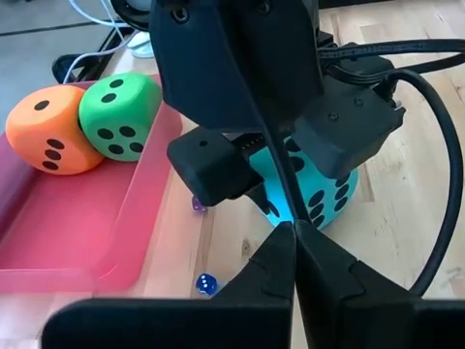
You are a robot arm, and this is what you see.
- Considering the orange die at [46, 137] and the teal die at [325, 193], which is farther from the gripper's fingertip position?
= orange die
- To reach the green die at [121, 101], which way would the teal die at [325, 193] need to slide across the image, right or left?
= left
- which way does the teal die at [325, 193] move in the image to get to the green die at [121, 101], up or down?
= up
- State whether the fingertips appear to the right or left of the pink tray at [52, 233] in the image.
= right
- When the pink tray at [52, 233] is moved to the orange die at [46, 137], is the motion up or down in the image?
= up
- If the gripper moves 11 centimetres forward, will its fingertips undershoot the green die at [121, 101]?
= yes
